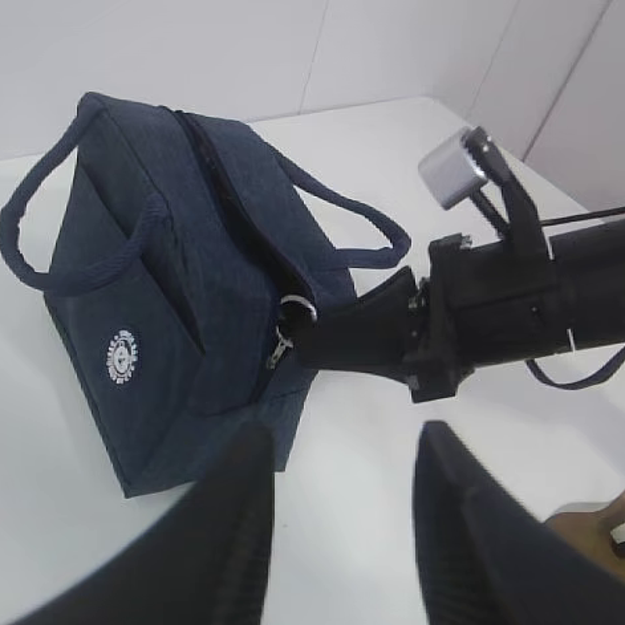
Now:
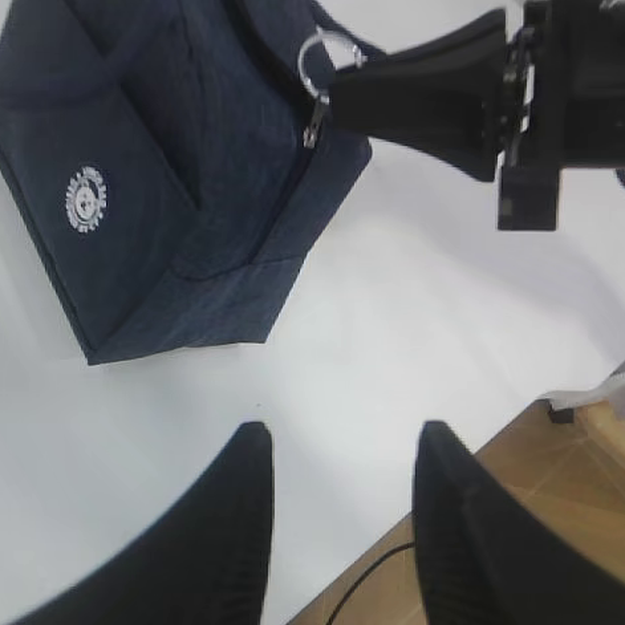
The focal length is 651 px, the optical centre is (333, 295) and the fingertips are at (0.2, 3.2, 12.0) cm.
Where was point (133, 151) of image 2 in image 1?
[155, 314]
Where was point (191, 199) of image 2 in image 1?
[198, 348]
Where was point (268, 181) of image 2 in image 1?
[252, 328]
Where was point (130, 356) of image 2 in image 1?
[161, 487]
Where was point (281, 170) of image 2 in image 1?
[262, 320]
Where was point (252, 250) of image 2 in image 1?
[255, 389]
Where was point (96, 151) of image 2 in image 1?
[129, 317]
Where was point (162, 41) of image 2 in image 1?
[159, 233]
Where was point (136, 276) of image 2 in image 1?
[161, 414]
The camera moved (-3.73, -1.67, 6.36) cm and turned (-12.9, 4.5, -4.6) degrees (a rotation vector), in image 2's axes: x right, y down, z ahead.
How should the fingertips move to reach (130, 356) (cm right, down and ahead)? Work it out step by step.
Same point in image 1: (161, 487)
Lens distortion: small
Without the rotation = (161, 487) rotated by (12.9, -4.5, 4.6) degrees = (104, 322)
Parallax in y = 322 - 356 = -34 px
Pixels from centre = 322 - 295 = 27 px
Depth = (focal length × move down - pixels from centre × move ahead) / parallax = (651 × (-1.67) - 27 × 6.36) / (-34) = (-1087.17 - 171.72) / (-34) = -1258.89 / (-34) = 37.0 cm
Right of the camera = (x - centre x) × depth / focal length = (130 - 333) × 37.0 / 651 = -11.5 cm
Down from the camera = (y - centre y) × depth / focal length = (356 - 295) × 37.0 / 651 = 3.5 cm
From the fingertips = (right, down, depth) - fingertips = (-11.5, 3.5, 37.0) - (0.2, 3.2, 12.0) = (-11.7, 0.3, 25.0) cm
If I closed now, would that point be between the fingertips? no
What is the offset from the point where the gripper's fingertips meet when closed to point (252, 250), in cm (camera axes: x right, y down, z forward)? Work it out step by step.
Same point in image 1: (255, 389)
Lens distortion: small
Without the rotation = (255, 389) rotated by (12.9, -4.5, 4.6) degrees = (202, 233)
Parallax in x = 202 - 252 = -50 px
Pixels from centre = 202 - 333 = -131 px
Depth = (focal length × move right - pixels from centre × move ahead) / parallax = (651 × (-3.73) - (-131) × 6.36) / (-50) = (-2428.23 - (-833.16)) / (-50) = -1595.07 / (-50) = 31.9 cm
Right of the camera = (x - centre x) × depth / focal length = (252 - 333) × 31.9 / 651 = -4.0 cm
Down from the camera = (y - centre y) × depth / focal length = (250 - 295) × 31.9 / 651 = -2.2 cm
From the fingertips = (right, down, depth) - fingertips = (-4.0, -2.2, 31.9) - (0.2, 3.2, 12.0) = (-4.2, -5.4, 19.9) cm
If I closed now, would that point be between the fingertips? no
